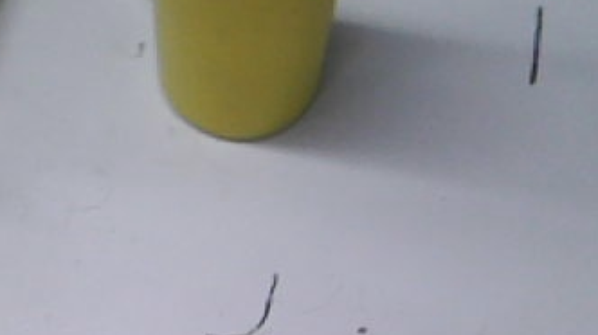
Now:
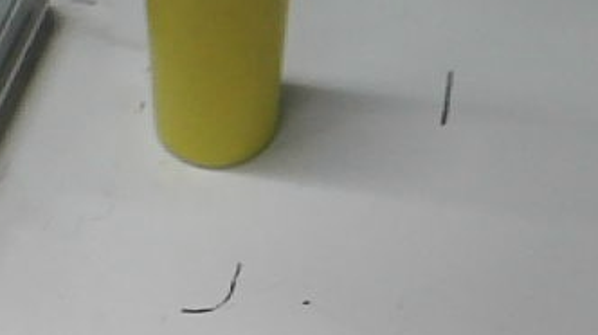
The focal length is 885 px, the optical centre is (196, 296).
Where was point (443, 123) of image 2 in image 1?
[533, 80]
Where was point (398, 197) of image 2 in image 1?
[474, 181]
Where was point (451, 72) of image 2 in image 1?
[540, 9]
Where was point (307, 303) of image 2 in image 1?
[363, 331]
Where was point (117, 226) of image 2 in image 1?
[117, 219]
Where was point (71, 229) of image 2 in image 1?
[56, 224]
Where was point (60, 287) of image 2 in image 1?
[45, 305]
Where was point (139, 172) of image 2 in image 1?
[142, 142]
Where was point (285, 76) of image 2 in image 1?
[328, 6]
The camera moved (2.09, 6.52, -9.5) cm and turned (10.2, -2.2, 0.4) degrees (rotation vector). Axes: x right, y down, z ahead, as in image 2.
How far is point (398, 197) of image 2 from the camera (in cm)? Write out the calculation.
In image 1: (474, 181)
Lens distortion: small
Corrected for the turn = (474, 181) rotated by (-10.2, 2.2, -0.4) degrees = (509, 337)
Parallax in y = 337 − 197 = 140 px
Pixels from centre = 337 − 296 = 41 px
Depth = (focal length × move down − pixels from centre × move ahead) ÷ parallax = (885 × 6.52 − 41 × (-9.5)) ÷ 140 = (5770.2 − (-389.5)) ÷ 140 = 6159.7 ÷ 140 = 44.0 cm
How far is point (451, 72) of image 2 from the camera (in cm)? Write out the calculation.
In image 1: (540, 9)
Lens distortion: small
Corrected for the turn = (540, 9) rotated by (-10.2, 2.2, -0.4) degrees = (563, 170)
Parallax in x = 563 − 451 = 112 px
Pixels from centre = 563 − 196 = 367 px
Depth = (focal length × move right − pixels from centre × move ahead) ÷ parallax = (885 × 2.09 − 367 × (-9.5)) ÷ 112 = (1849.65 − (-3486.5)) ÷ 112 = 5336.15 ÷ 112 = 47.6 cm
